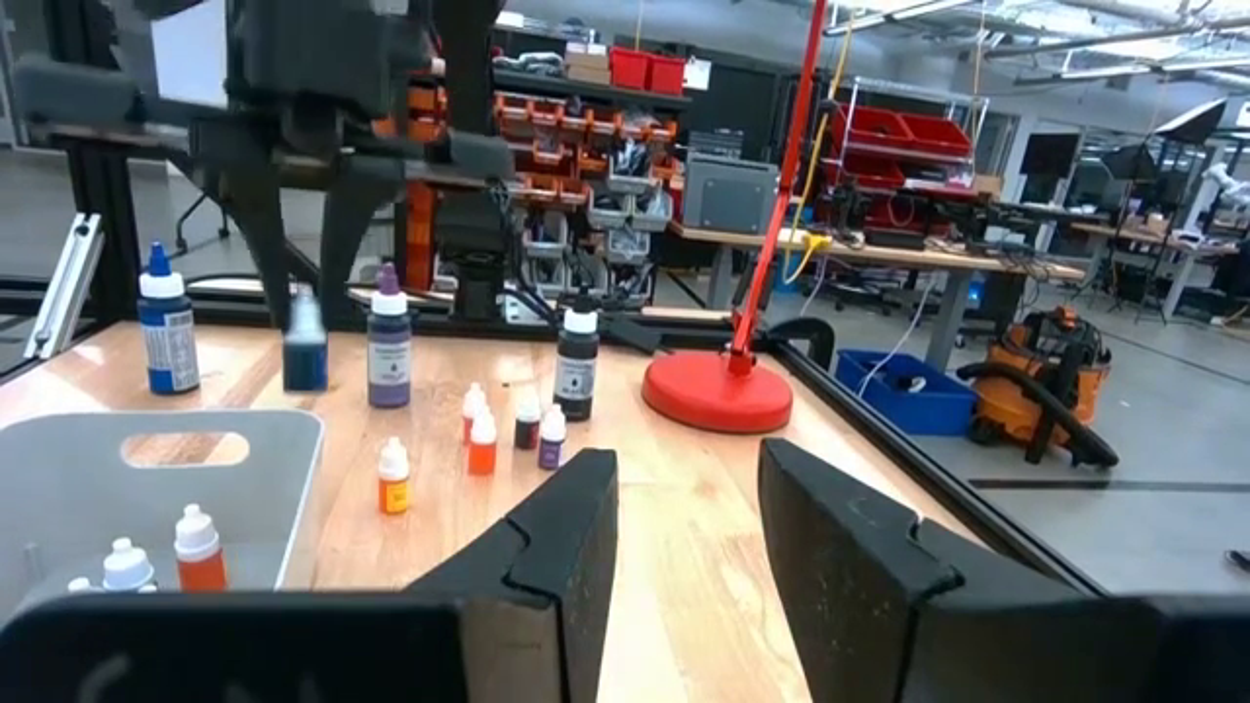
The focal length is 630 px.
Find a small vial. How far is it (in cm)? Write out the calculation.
Position in the image: (483, 438)
Edge pixels: (480, 475), (486, 409)
Apparent size = sqrt((486 - 480)^2 + (475 - 409)^2) = 66 px
True size: about 4.7 cm
Distance = focal length * true size / apparent size = 630 * 4.7 / 66 = 44.9 cm
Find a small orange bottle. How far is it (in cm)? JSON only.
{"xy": [198, 543], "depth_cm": 29.5}
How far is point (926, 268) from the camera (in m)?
2.59
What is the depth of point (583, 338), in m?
0.53
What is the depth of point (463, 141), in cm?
29.3
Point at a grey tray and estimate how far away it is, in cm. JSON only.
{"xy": [81, 498], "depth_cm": 31.8}
